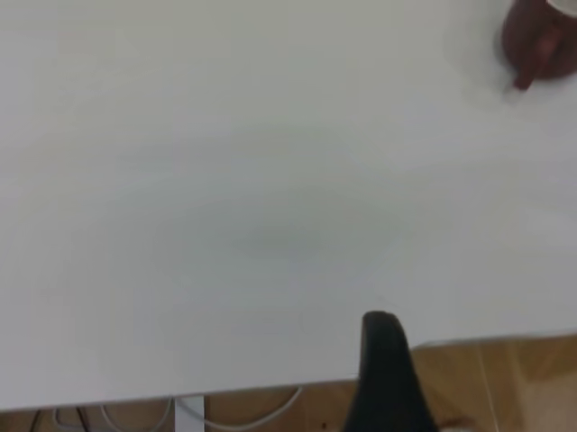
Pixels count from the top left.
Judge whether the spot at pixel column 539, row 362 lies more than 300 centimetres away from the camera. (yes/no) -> no
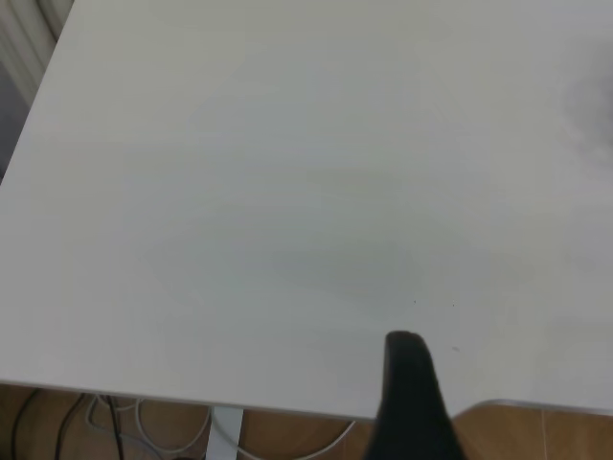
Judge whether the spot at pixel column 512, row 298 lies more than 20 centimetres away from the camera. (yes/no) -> yes
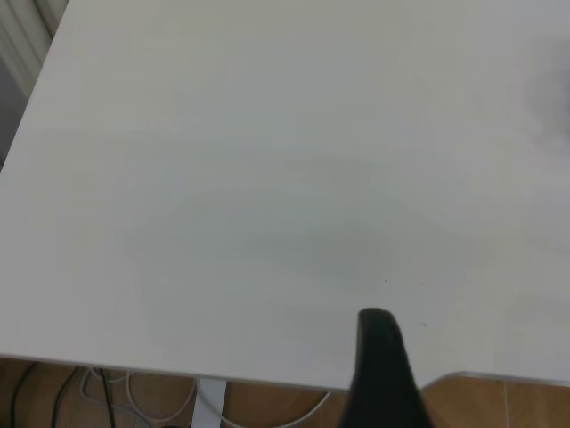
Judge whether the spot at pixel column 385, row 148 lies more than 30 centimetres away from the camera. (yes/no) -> yes
